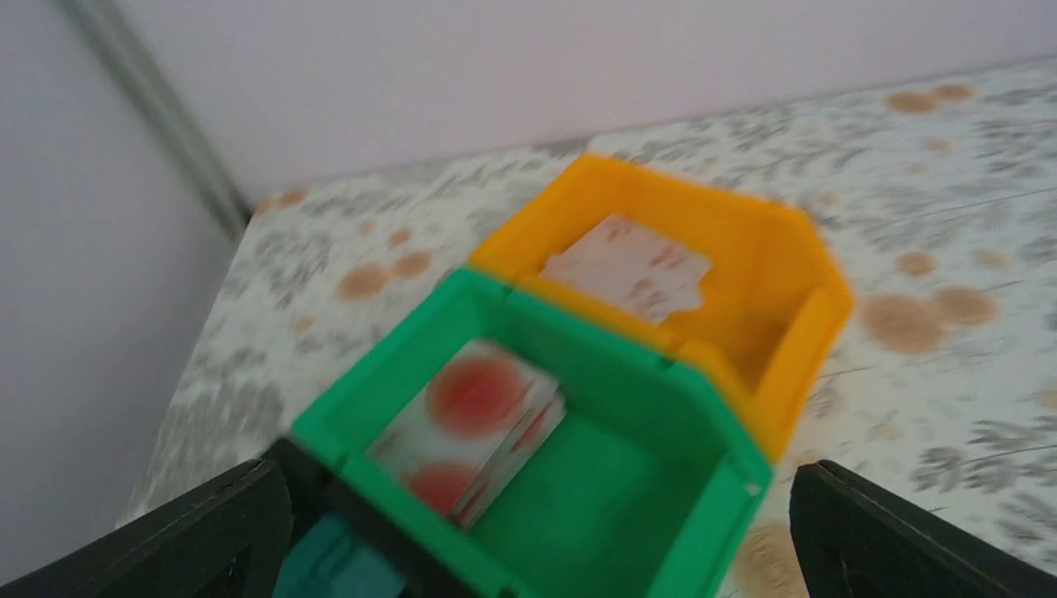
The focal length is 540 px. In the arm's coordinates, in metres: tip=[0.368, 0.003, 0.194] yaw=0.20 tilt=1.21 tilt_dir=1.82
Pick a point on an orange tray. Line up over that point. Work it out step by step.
Orange tray: at (758, 336)
Spot straight below the gripper: below the image
Gap right in the image ~ 0.110 m
Gap up in the image ~ 0.169 m
Image right, in the arm's axes = (cos(yaw), sin(yaw)) = (cos(0.20), sin(0.20)) = (0.980, 0.199)
Image up, in the arm's axes = (-sin(yaw), cos(yaw)) = (-0.199, 0.980)
Move = gap right * image right + gap up * image up = 0.110 * (0.980, 0.199) + 0.169 * (-0.199, 0.980) = (0.074, 0.188) m
Goal = tip + move = (0.368, 0.003) + (0.074, 0.188) = (0.442, 0.191) m
Length of the move = sqrt(0.074**2 + 0.188**2) = 0.202 m
Lined up to begin with (within 0.02 m)? 0.202 >= 0.02, so no
